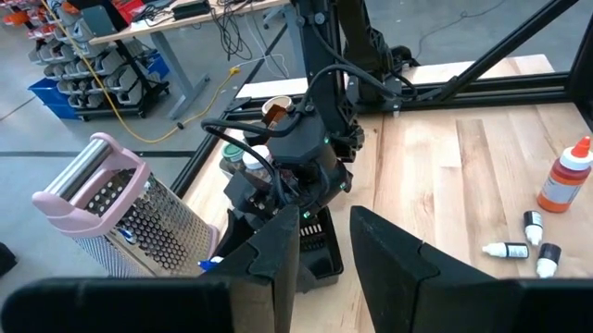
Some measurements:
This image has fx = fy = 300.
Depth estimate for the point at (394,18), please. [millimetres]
Roughly 3158mm from the viewpoint.
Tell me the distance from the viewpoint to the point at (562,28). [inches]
Roughly 84.6in.
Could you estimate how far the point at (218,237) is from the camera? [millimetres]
Close to 525mm.
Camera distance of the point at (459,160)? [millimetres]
The depth is 515mm.
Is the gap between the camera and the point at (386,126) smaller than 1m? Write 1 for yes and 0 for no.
1
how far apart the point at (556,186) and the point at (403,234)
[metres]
It's about 0.425m.
